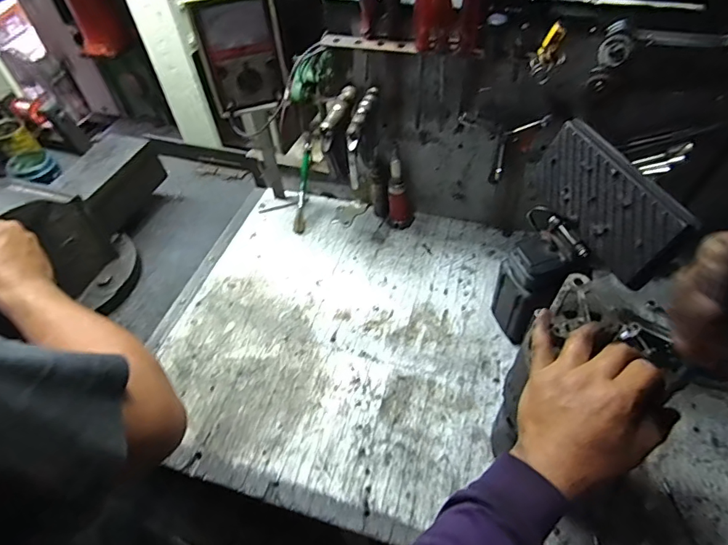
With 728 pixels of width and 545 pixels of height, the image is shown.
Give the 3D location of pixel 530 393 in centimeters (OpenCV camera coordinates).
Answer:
(15.3, 11.1, 41.8)

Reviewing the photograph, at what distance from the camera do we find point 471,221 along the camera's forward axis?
0.90m

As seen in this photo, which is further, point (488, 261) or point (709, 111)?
point (488, 261)

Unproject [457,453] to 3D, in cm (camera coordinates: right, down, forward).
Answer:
(12.9, 24.8, 62.5)

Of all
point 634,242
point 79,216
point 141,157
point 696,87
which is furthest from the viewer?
point 141,157

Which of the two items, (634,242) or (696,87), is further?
(696,87)

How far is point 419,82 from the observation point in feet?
2.29

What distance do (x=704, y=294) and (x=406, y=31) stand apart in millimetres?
540

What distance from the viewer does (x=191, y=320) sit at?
0.80 m

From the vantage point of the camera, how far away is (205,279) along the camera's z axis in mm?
852

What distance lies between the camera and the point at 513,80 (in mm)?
634

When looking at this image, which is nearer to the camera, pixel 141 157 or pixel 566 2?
pixel 566 2

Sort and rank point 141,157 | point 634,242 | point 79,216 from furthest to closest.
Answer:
point 141,157 → point 79,216 → point 634,242

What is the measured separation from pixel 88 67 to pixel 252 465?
5.112ft

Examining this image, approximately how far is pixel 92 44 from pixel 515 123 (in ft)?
3.83

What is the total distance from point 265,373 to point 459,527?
1.424ft

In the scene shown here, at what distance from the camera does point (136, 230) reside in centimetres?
98.6

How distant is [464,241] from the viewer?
0.88 meters

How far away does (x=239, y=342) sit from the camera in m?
0.76

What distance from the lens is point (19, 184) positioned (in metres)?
0.80

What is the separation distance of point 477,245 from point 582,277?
1.227ft

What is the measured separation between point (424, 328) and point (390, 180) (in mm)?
273

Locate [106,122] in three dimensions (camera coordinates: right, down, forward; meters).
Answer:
(-0.947, -0.554, 1.698)
